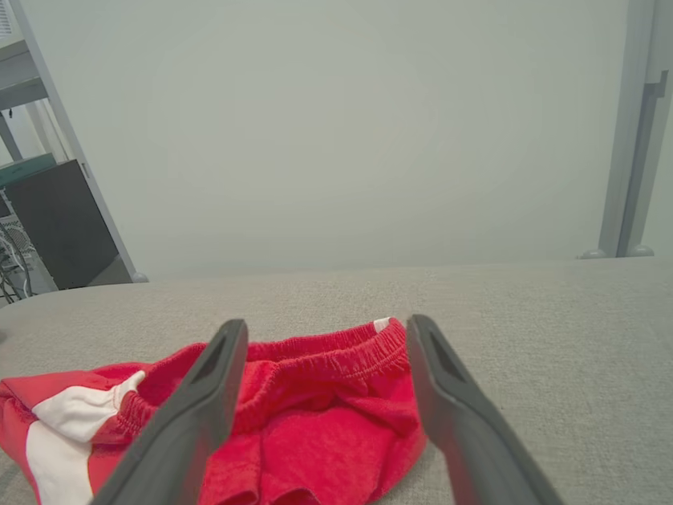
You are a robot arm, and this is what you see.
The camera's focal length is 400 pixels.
Operator: In this picture, how far from the camera is the spot at pixel (456, 440) in metres? Number only.
Robot: 0.071
Operator: is the spot at pixel (606, 379) nearer to camera compared to the spot at pixel (21, 83)
(yes/no)
Robot: Yes
Operator: Tell me how far into the scene the spot at pixel (145, 454) sits, measured from the camera. Report lengths in metres. Number only.
Robot: 0.062
Operator: whats closer to the camera the spot at pixel (581, 434) or the spot at pixel (297, 125)
Robot: spot at pixel (581, 434)
